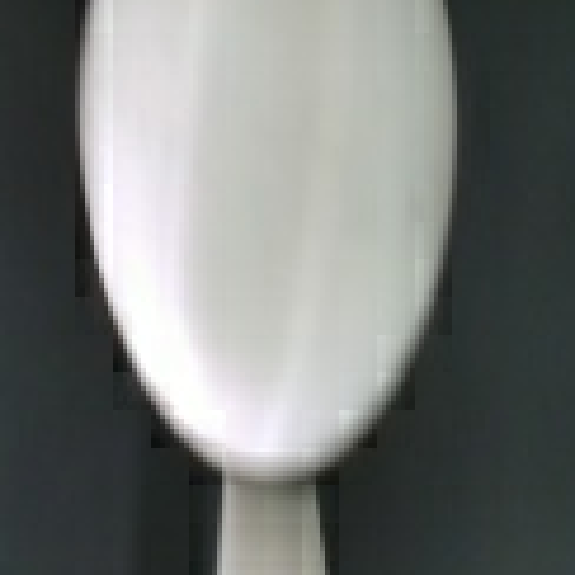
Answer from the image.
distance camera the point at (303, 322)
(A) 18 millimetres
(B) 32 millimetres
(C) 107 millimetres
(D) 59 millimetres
C
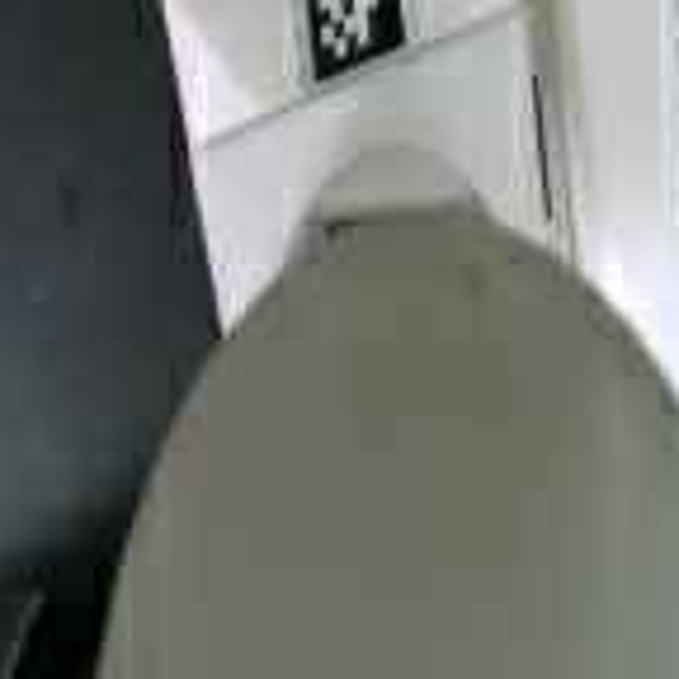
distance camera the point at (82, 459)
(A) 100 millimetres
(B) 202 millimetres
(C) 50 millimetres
B
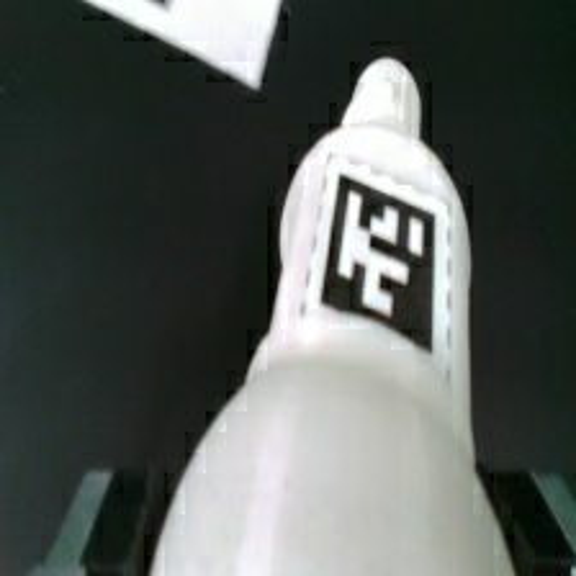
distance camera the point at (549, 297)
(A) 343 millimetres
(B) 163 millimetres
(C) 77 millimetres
B
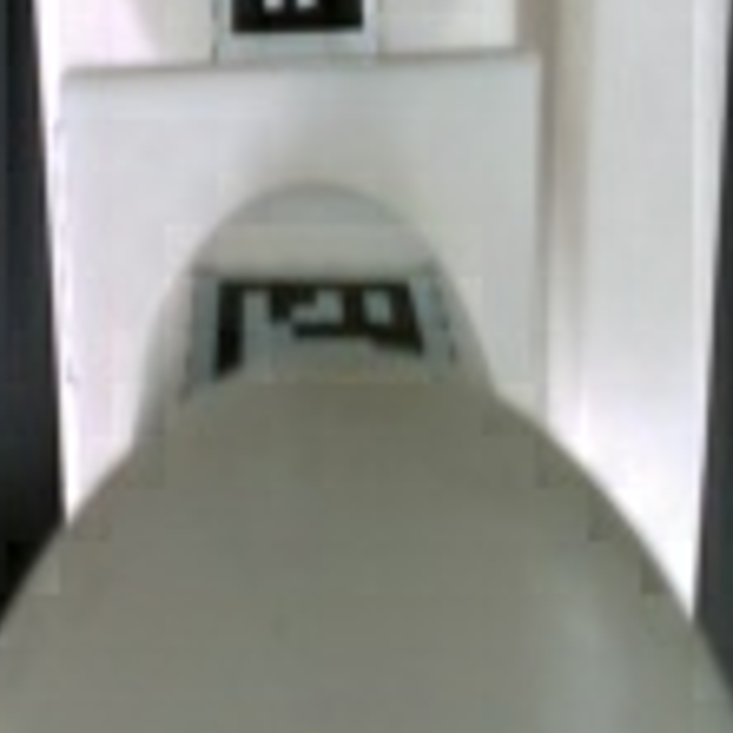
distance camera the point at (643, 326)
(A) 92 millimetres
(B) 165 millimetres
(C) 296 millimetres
B
